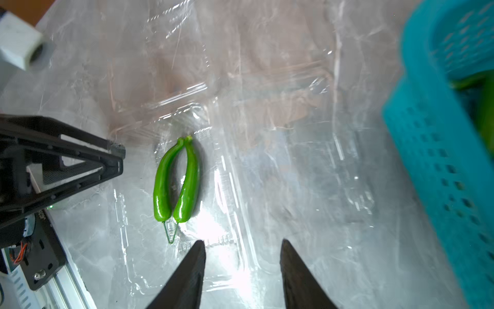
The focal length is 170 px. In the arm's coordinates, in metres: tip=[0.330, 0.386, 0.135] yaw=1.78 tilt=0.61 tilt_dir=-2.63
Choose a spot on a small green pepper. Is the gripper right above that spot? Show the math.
Small green pepper: pixel (162, 193)
Going straight down, the gripper lands at: (262, 207)
Offset right in the image ≈ -0.126 m
Offset up in the image ≈ 0.014 m
Image right, in the arm's axes = (cos(yaw), sin(yaw)) = (cos(1.78), sin(1.78)) = (-0.208, 0.978)
Image up, in the arm's axes = (-sin(yaw), cos(yaw)) = (-0.978, -0.208)
Move = offset right × image right + offset up × image up = -0.126 × (-0.208, 0.978) + 0.014 × (-0.978, -0.208) = (0.013, -0.126) m
Goal = tip + move = (0.330, 0.386) + (0.013, -0.126) = (0.343, 0.260) m
Distance to move = √(0.013² + (-0.126)²) = 0.127 m
Lined up (within 0.02 m)? 0.127 ≥ 0.02, so no
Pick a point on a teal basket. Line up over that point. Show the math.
Teal basket: pixel (424, 97)
Going straight down, the gripper lands at: (262, 207)
Offset right in the image ≈ 0.099 m
Offset up in the image ≈ 0.078 m
Image right, in the arm's axes = (cos(yaw), sin(yaw)) = (cos(1.78), sin(1.78)) = (-0.208, 0.978)
Image up, in the arm's axes = (-sin(yaw), cos(yaw)) = (-0.978, -0.208)
Move = offset right × image right + offset up × image up = 0.099 × (-0.208, 0.978) + 0.078 × (-0.978, -0.208) = (-0.097, 0.081) m
Goal = tip + move = (0.330, 0.386) + (-0.097, 0.081) = (0.233, 0.467) m
Distance to move = √((-0.097)² + 0.081²) = 0.126 m
Lined up already (within 0.02 m)? 0.126 ≥ 0.02, so no
